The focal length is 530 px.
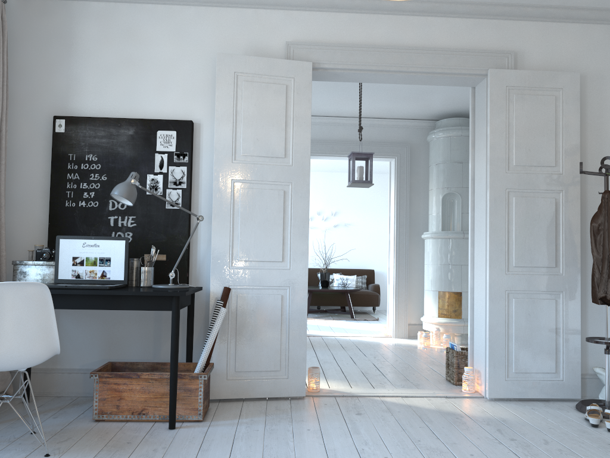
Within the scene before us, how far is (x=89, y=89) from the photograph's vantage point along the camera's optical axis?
371 centimetres

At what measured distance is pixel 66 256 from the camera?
10.7ft

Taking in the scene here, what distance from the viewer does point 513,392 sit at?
368 centimetres

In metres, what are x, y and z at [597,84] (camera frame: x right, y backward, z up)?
(2.16, -3.90, 1.14)

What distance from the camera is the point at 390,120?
6800 mm

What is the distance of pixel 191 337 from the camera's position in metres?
3.46

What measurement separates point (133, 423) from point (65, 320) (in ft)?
3.36

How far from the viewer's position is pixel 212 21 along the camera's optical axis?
3.78 metres

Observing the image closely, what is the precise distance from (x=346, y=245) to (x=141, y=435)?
324 inches

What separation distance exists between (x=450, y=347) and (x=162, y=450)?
101 inches

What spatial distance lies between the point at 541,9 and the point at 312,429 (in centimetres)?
330

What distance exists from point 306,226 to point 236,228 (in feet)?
1.59

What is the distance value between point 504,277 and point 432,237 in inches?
106

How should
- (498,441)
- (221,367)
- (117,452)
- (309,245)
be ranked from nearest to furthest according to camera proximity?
(117,452) < (498,441) < (221,367) < (309,245)

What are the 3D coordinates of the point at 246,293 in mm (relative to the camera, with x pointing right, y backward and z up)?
(-397, -3570, -371)

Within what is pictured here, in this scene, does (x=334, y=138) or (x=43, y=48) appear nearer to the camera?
(x=43, y=48)

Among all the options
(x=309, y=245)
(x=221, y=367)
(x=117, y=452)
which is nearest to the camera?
(x=117, y=452)

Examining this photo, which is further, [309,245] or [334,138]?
[309,245]

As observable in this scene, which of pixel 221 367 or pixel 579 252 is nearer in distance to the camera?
pixel 221 367

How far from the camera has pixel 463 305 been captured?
621cm

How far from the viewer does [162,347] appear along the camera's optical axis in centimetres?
365

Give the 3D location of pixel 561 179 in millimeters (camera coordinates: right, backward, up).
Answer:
(1830, -3769, 424)

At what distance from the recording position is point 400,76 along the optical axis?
12.7ft
